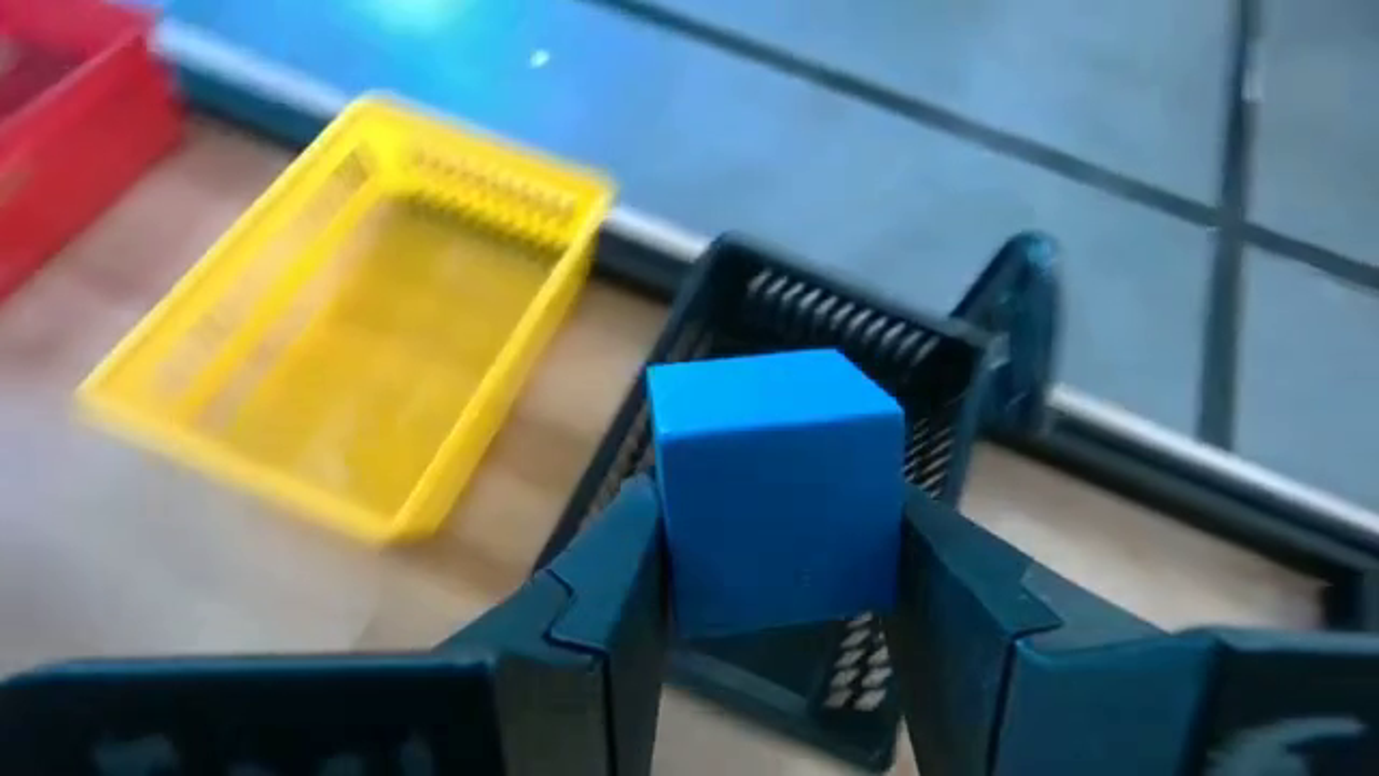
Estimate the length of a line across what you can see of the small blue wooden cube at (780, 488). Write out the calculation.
True span ≈ 3.0 cm
Endpoints: (663, 503), (900, 474)
Apparent span = sqrt((900 - 663)^2 + (503 - 474)^2) = 239 px
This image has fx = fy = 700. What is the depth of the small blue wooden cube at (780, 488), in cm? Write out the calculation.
Depth = focal length * true span / apparent span = 700 * 3.0 / 239 = 8.8 cm
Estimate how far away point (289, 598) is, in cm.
24.6
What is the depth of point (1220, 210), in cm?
132.9
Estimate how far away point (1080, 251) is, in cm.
122.0
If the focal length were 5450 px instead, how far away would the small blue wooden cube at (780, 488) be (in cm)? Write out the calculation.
Depth = focal length * true span / apparent span = 5450 * 3.0 / 239 = 68.4 cm
